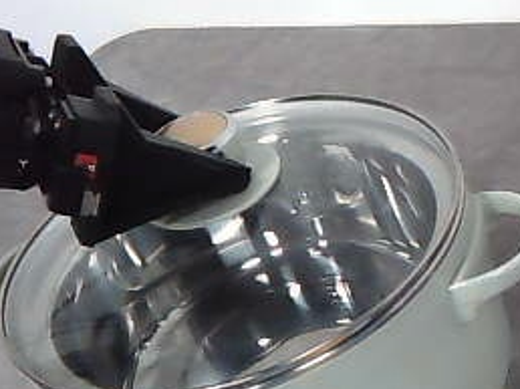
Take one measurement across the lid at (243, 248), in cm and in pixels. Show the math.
True span ≈ 23.1 cm
Opposite edges: (40, 384), (429, 125)
Apparent span = √((429 - 40)² + (384 - 125)²) = 467 px
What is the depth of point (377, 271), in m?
0.56
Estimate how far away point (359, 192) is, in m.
0.54
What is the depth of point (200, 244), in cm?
55.3
